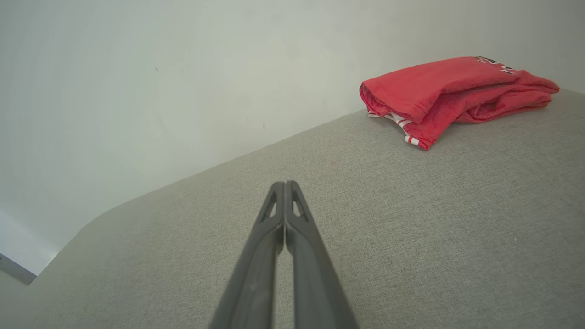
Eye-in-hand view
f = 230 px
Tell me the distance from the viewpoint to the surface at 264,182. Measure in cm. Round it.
Approximately 35 centimetres.
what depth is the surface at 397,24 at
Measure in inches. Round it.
It's about 21 inches away.
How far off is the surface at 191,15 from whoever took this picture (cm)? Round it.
The camera is 54 centimetres from the surface at 191,15.
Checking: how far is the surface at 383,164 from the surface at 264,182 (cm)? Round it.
Best guess: 17 centimetres.
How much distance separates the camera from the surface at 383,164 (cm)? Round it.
28 centimetres, roughly.
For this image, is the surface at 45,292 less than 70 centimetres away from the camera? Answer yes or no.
yes
